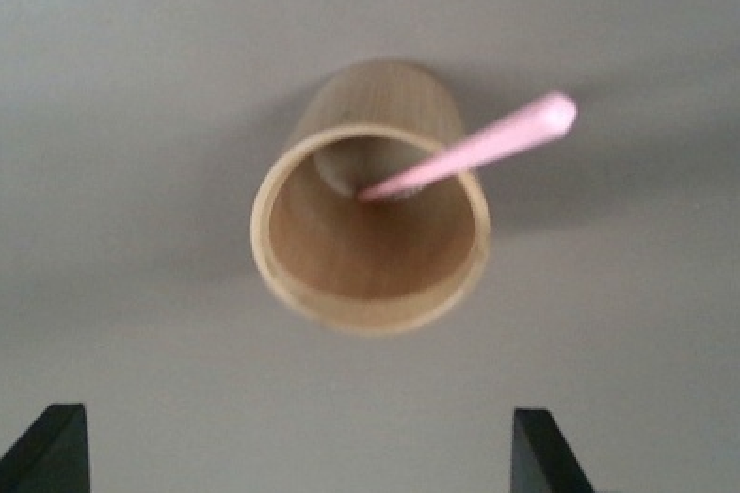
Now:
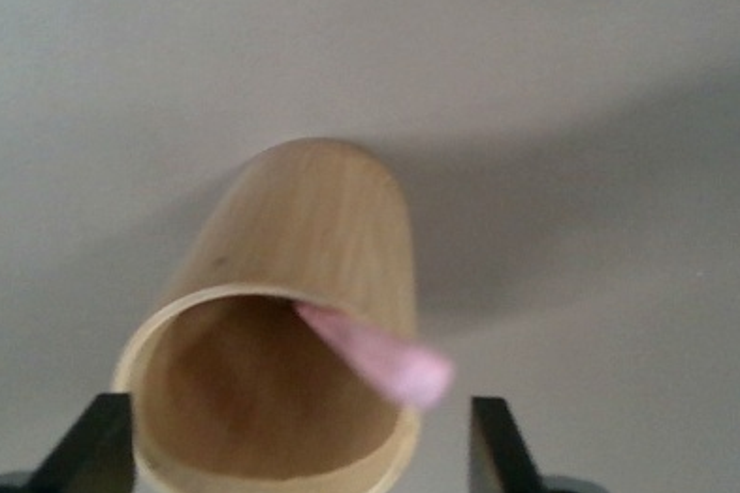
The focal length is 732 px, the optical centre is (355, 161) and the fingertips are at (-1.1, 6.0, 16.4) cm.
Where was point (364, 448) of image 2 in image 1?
[438, 276]
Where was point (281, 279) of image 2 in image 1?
[399, 125]
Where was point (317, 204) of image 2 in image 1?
[409, 92]
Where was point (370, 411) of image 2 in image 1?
[446, 243]
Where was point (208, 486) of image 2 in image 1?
[311, 297]
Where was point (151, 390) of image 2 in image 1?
[276, 217]
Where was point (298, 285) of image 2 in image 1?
[411, 130]
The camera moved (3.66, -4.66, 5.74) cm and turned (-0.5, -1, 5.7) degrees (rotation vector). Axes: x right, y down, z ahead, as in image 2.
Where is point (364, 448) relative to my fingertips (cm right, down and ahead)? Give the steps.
In image 1: (438, 276)
Lens distortion: small
Corrected for the turn = (438, 276) rotated by (0.5, 1, -5.7) degrees = (462, 260)
Disparity in y = 260 - 448 = -188 px
Pixels from centre = 260 - 161 = 99 px
Depth = (focal length × move down - pixels from centre × move ahead) / disparity = (732 × (-4.66) - 99 × 5.74) / (-188) = (-3411.12 - 568.26) / (-188) = -3979.38 / (-188) = 21.2 cm
Right of the camera = (x - centre x) × depth / focal length = (364 - 355) × 21.2 / 732 = 0.3 cm
Down from the camera = (y - centre y) × depth / focal length = (448 - 161) × 21.2 / 732 = 8.3 cm
Offset = (right, down, depth) - fingertips = (0.3, 8.3, 21.2) - (-1.1, 6.0, 16.4) = (1.4, 2.3, 4.8) cm
If I closed now, would that point be between the fingertips? no
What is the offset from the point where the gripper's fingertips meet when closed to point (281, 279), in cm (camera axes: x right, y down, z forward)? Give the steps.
In image 1: (399, 125)
Lens distortion: small
Corrected for the turn = (399, 125) rotated by (0.5, 1, -5.7) degrees = (408, 114)
Disparity in y = 114 - 279 = -165 px
Pixels from centre = 114 - 161 = -47 px
Depth = (focal length × move down - pixels from centre × move ahead) / disparity = (732 × (-4.66) - (-47) × 5.74) / (-165) = (-3411.12 - (-269.78)) / (-165) = -3141.34 / (-165) = 19.0 cm
Right of the camera = (x - centre x) × depth / focal length = (281 - 355) × 19.0 / 732 = -1.9 cm
Down from the camera = (y - centre y) × depth / focal length = (279 - 161) × 19.0 / 732 = 3.1 cm
Offset = (right, down, depth) - fingertips = (-1.9, 3.1, 19.0) - (-1.1, 6.0, 16.4) = (-0.8, -2.9, 2.6) cm
If I closed now, would that point be between the fingertips? no
